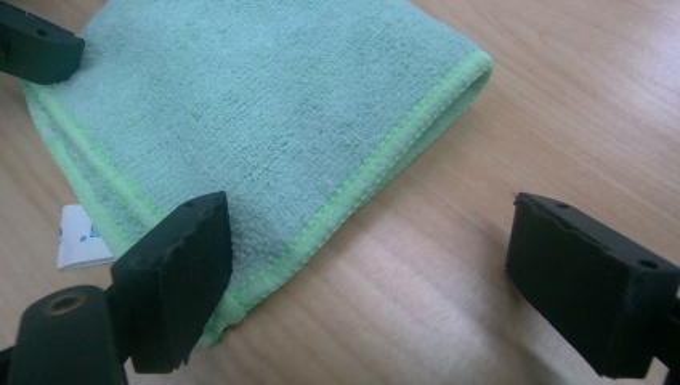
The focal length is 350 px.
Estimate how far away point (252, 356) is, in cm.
9.3
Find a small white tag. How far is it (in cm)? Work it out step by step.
Location: (84, 251)
Edge pixels: (85, 212), (85, 265)
Size in pixels = 265 - 212 = 53 px
Real size ≈ 1.7 cm
Depth = focal length · real size / size in pixels = 350 · 1.7 / 53 = 11.2 cm
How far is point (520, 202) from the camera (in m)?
0.083
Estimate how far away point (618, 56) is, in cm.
13.5
